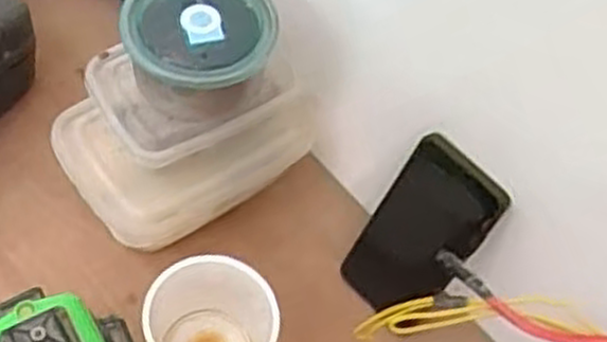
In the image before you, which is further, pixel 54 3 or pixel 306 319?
pixel 54 3

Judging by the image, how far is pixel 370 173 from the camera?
0.73m

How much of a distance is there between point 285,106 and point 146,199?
13.3cm

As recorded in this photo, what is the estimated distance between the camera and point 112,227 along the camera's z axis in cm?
65.4

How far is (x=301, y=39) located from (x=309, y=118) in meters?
0.07

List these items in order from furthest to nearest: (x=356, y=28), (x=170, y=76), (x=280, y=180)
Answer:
(x=280, y=180), (x=356, y=28), (x=170, y=76)

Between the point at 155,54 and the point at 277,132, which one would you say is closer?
the point at 155,54

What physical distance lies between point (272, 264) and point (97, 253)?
148 mm

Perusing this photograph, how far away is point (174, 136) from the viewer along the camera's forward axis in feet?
2.04

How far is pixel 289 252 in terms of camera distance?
0.72 meters

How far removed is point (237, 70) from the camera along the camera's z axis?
58.2 cm

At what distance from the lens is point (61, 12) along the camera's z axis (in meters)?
0.86

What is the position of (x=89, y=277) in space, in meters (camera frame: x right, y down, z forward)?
(-0.179, 0.090, 0.691)

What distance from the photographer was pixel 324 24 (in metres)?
0.66

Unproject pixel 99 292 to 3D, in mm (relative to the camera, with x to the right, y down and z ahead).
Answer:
(-171, 102, 691)

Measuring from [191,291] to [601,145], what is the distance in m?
0.33

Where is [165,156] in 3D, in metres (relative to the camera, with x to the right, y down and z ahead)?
(-0.104, -0.011, 0.624)

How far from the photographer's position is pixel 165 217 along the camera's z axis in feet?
2.14

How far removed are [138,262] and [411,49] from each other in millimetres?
287

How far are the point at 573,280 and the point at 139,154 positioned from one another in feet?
1.13

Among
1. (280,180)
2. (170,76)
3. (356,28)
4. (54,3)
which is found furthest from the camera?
(54,3)

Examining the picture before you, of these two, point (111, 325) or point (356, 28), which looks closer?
point (111, 325)

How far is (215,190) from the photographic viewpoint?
671 millimetres
